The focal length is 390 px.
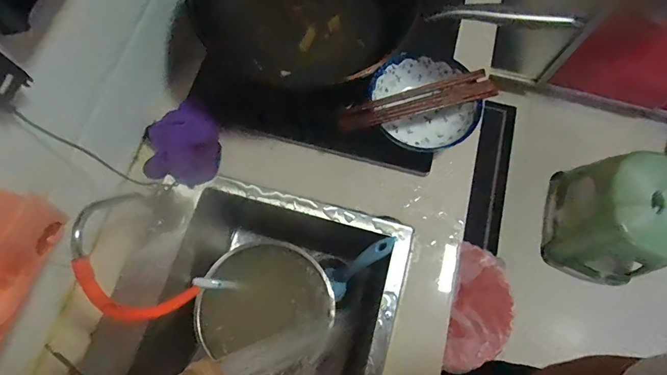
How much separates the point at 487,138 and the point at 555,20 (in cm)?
105.0

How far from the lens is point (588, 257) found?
1202 millimetres

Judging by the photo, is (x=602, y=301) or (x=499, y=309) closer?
(x=499, y=309)

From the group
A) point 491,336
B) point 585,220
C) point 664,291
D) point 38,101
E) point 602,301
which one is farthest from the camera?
point 602,301

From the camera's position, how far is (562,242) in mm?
1215

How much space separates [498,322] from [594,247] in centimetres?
74.1

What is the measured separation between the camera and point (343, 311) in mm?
745

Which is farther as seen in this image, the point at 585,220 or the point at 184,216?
the point at 585,220

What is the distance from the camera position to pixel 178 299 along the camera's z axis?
0.509 metres

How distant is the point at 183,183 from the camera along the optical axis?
0.636m

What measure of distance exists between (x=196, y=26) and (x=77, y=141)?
0.243m

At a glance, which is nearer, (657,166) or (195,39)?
(195,39)

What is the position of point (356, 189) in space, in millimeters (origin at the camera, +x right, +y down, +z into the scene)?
(38, 4, 661)

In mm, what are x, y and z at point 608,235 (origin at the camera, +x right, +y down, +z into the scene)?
(819, 142, 1170)

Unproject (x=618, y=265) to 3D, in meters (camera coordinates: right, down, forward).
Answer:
(0.856, 0.235, 1.182)

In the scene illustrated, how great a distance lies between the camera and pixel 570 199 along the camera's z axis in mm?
1242

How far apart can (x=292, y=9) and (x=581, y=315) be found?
192.9 centimetres

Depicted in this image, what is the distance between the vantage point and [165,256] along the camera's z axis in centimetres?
60.1

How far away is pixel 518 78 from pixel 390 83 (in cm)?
103.5

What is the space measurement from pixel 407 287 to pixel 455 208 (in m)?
0.151

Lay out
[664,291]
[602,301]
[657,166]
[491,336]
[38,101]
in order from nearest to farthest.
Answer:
[38,101] < [491,336] < [657,166] < [664,291] < [602,301]

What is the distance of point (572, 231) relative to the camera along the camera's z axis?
1225 mm

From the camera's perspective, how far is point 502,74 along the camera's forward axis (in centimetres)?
145.4
